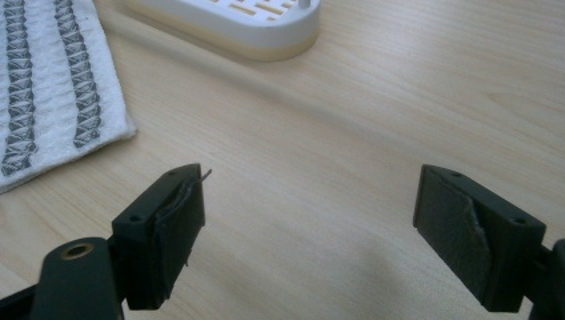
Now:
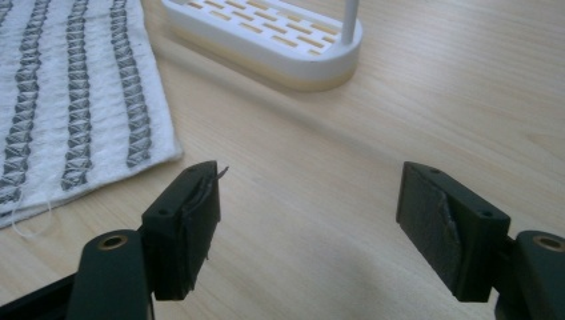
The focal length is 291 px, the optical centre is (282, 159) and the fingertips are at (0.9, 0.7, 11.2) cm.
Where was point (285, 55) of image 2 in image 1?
[241, 23]
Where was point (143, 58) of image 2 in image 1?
[91, 33]
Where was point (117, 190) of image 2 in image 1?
[66, 172]
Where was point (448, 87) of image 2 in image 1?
[411, 50]
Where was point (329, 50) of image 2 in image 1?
[286, 14]
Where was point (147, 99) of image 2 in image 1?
[96, 76]
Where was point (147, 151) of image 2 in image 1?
[96, 129]
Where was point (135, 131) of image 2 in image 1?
[83, 110]
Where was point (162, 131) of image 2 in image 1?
[113, 109]
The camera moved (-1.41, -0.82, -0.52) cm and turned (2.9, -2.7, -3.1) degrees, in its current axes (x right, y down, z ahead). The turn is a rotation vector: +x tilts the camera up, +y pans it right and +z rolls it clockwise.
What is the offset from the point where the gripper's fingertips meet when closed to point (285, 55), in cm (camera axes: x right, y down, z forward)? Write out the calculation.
In image 1: (241, 23)
Lens distortion: small
Without the rotation = (241, 23) rotated by (-2.9, 2.7, 3.1) degrees = (262, 40)
Parallax in x = 262 - 285 = -23 px
Pixels from centre = 262 - 282 = -20 px
Depth = (focal length * move right - pixels from centre * move ahead) / parallax = (291 * (-1.41) - (-20) * (-0.52)) / (-23) = (-410.31 - 10.4) / (-23) = -420.71 / (-23) = 18.3 cm
Right of the camera = (x - centre x) * depth / focal length = (285 - 282) * 18.3 / 291 = 0.2 cm
Down from the camera = (y - centre y) * depth / focal length = (55 - 159) * 18.3 / 291 = -6.5 cm
Offset = (right, down, depth) - fingertips = (0.2, -6.5, 18.3) - (0.9, 0.7, 11.2) = (-0.7, -7.2, 7.1) cm
Between the fingers? no
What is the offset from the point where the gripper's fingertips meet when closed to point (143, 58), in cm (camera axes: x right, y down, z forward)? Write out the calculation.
In image 1: (91, 33)
Lens distortion: small
Without the rotation = (91, 33) rotated by (-2.9, 2.7, 3.1) degrees = (120, 44)
Parallax in x = 120 - 143 = -23 px
Pixels from centre = 120 - 282 = -162 px
Depth = (focal length * move right - pixels from centre * move ahead) / parallax = (291 * (-1.41) - (-162) * (-0.52)) / (-23) = (-410.31 - 84.24) / (-23) = -494.55 / (-23) = 21.5 cm
Right of the camera ≈ -10.4 cm
Down from the camera ≈ -7.6 cm
Offset = (right, down, depth) - fingertips = (-10.4, -7.6, 21.5) - (0.9, 0.7, 11.2) = (-11.3, -8.3, 10.3) cm
Between the fingers? no
